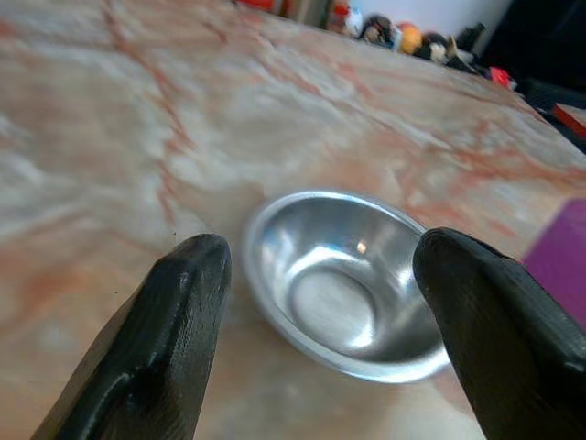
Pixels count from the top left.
Which is at less depth: the point at (506, 174) or the point at (166, 88)?
The point at (166, 88).
Which of the point at (52, 222) and the point at (161, 332) is at the front, depth-wise?
The point at (161, 332).
How far is the point at (52, 222) located from the point at (166, 88)? Roughly is fine.
205 mm.
